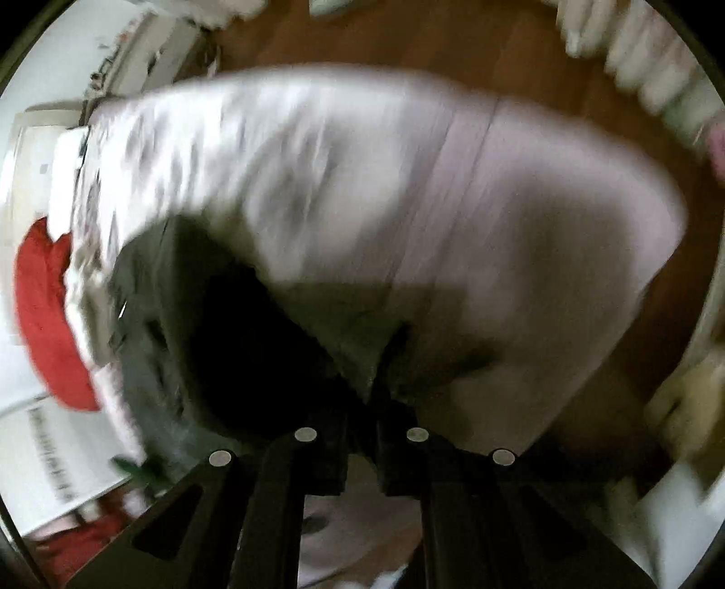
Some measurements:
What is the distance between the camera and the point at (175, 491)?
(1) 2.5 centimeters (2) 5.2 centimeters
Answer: 2
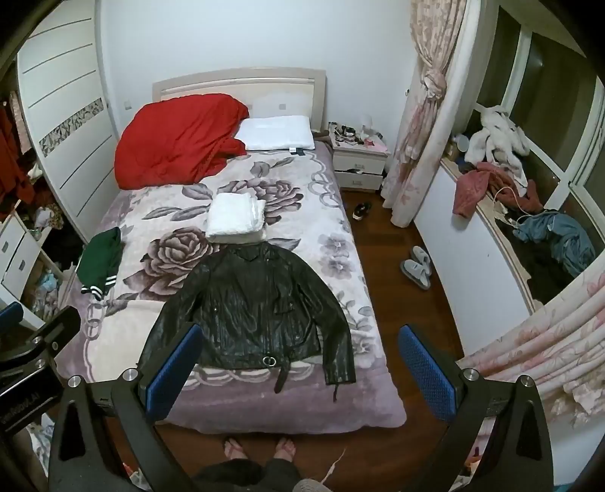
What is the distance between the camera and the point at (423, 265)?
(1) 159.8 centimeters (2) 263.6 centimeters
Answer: 1
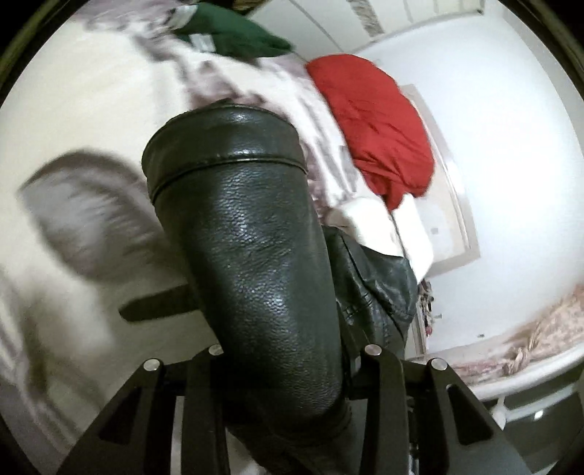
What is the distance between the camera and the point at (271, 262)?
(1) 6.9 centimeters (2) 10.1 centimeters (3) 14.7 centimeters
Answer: 1
